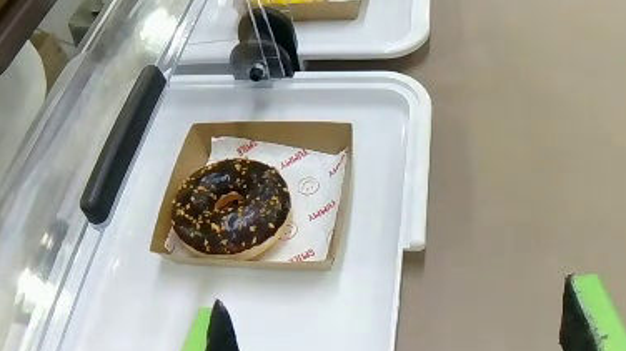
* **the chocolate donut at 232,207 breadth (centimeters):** 9.1
